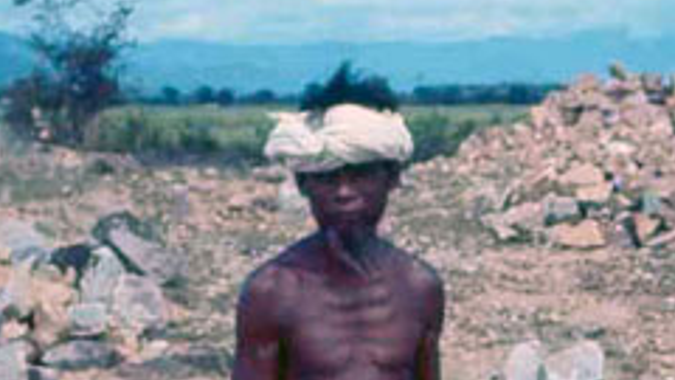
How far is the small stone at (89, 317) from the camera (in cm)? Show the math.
Edges: (68, 317), (110, 317)
Physical size ≈ 29.8 cm
Size in the image = 110 - 68 = 42 px
Focal length ≈ 1450 px
Distance from the camera = focal length × physical size / size in the image = 1450 × 29.8 / 42 = 1028.8 cm
